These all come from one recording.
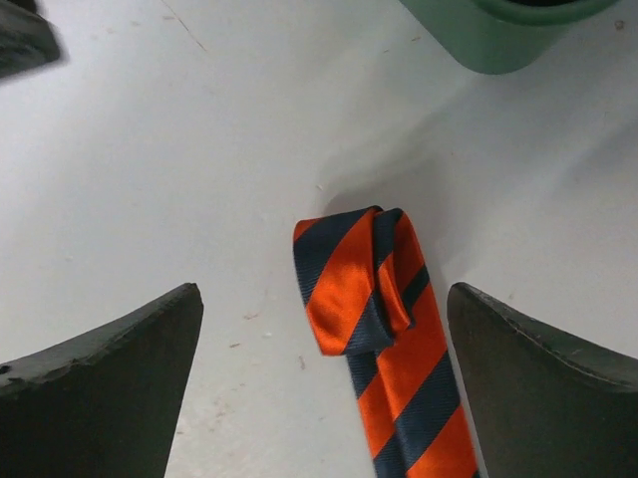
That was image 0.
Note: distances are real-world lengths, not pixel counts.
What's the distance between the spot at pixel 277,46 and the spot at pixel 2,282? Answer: Somewhere around 21.6 cm.
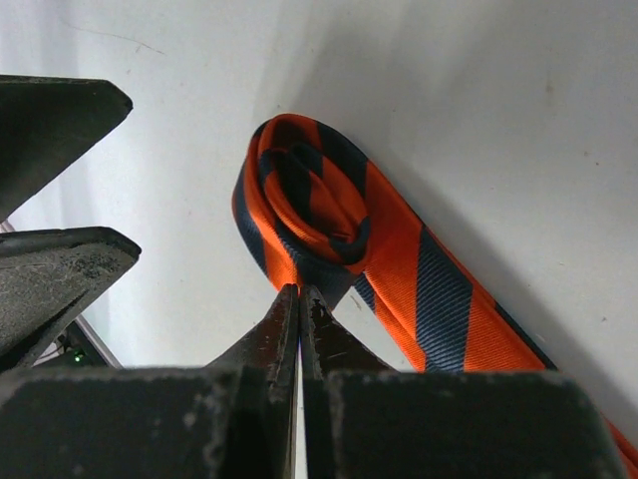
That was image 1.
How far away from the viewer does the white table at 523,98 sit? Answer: Roughly 12.3 cm.
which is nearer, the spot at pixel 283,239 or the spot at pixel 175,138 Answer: The spot at pixel 283,239 is in front.
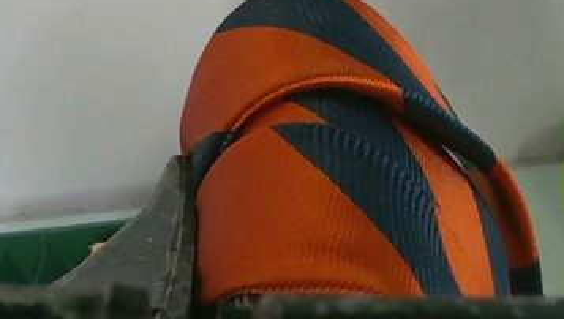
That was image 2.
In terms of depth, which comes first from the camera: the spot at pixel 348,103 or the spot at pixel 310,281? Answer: The nearer one is the spot at pixel 310,281.
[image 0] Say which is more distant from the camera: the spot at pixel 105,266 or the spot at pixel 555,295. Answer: I think the spot at pixel 105,266.
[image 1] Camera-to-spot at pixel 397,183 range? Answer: 15.8 cm from the camera.
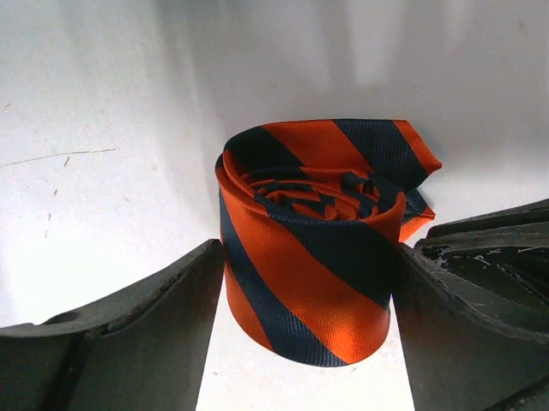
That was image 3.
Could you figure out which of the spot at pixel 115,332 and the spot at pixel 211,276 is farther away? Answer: The spot at pixel 211,276, by depth.
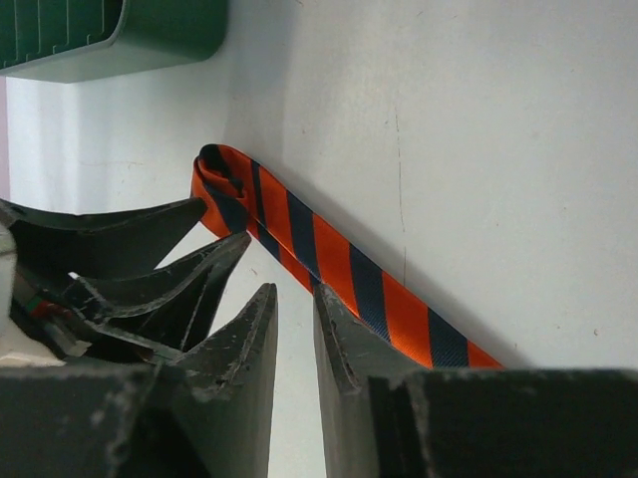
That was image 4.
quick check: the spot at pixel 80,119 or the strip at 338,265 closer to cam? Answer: The strip at 338,265 is in front.
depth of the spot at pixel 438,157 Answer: Looks like 22.2 cm.
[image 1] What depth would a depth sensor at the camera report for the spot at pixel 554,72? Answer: Around 11.6 cm.
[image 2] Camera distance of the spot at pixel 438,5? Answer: Roughly 61.4 cm from the viewpoint.
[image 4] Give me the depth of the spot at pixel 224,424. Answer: Roughly 6.2 cm from the viewpoint.
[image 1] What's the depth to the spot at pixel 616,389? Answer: That's 12.8 cm.
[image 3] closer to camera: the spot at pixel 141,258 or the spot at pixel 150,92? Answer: The spot at pixel 150,92, it seems.
